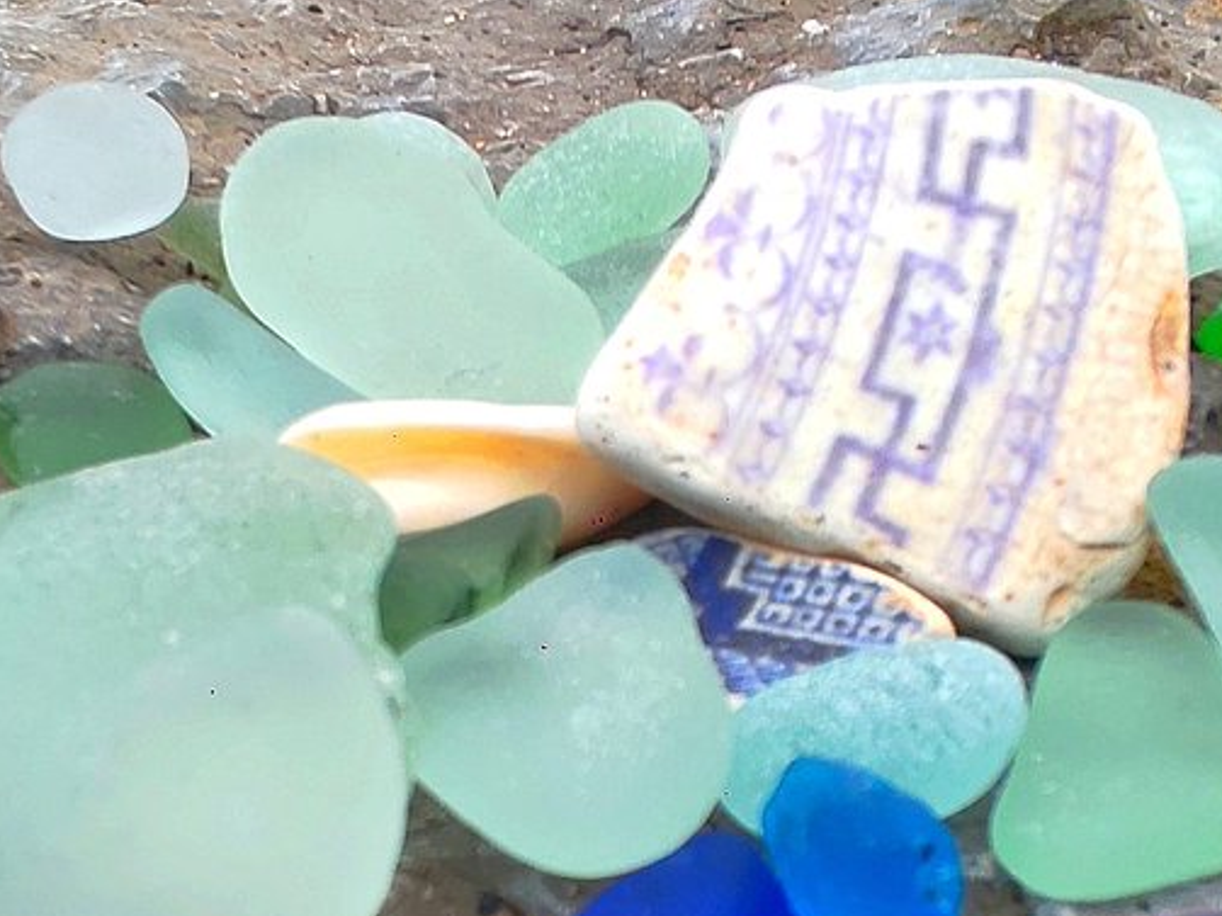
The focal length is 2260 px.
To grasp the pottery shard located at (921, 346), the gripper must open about 37 mm.
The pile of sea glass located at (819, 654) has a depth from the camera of 154 mm.
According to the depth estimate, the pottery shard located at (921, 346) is 165 mm from the camera.
